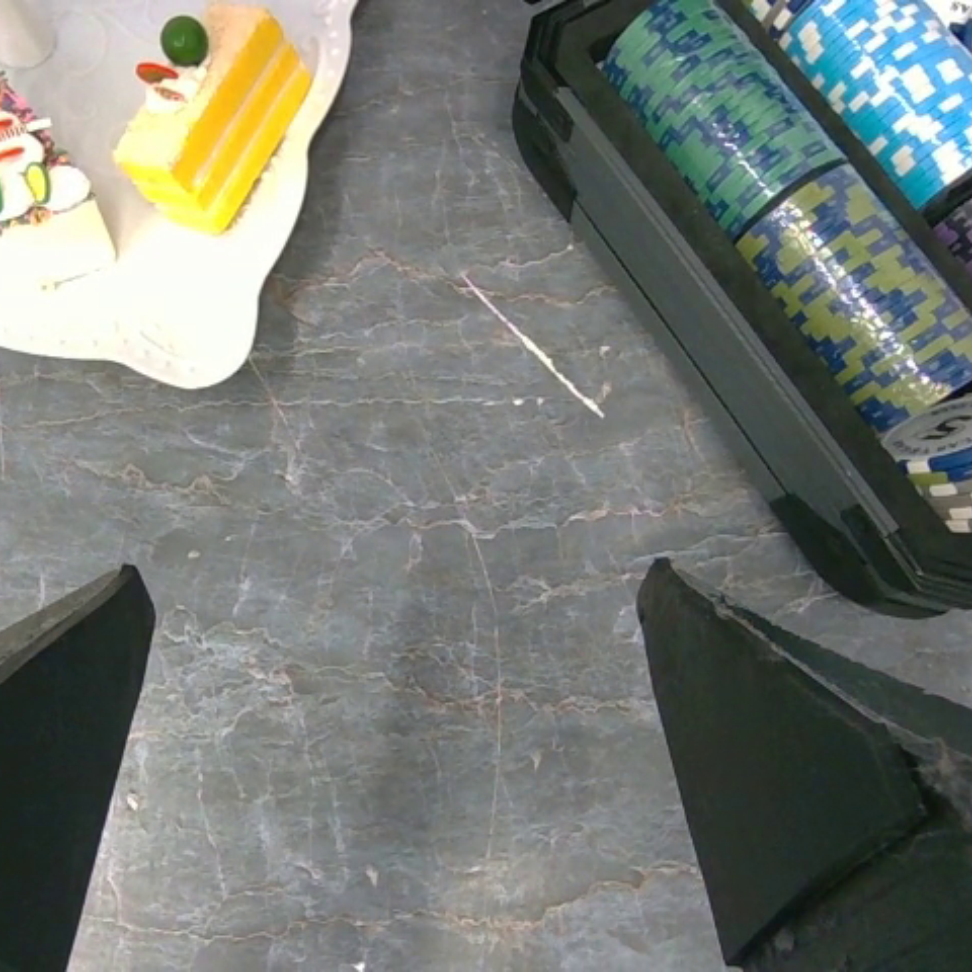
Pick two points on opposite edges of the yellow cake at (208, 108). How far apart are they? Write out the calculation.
Real size ≈ 4.6 cm
Edge pixels: (141, 68), (274, 149)
Apparent size = sqrt((274 - 141)^2 + (149 - 68)^2) = 156 px
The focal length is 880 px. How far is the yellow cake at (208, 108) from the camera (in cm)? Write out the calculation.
Distance from the camera = focal length * real size / apparent size = 880 * 4.6 / 156 = 25.9 cm
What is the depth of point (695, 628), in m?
0.123
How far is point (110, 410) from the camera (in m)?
0.287
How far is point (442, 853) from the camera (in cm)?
25.2
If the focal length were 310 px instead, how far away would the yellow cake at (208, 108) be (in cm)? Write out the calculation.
Distance from the camera = focal length * real size / apparent size = 310 * 4.6 / 156 = 9.1 cm
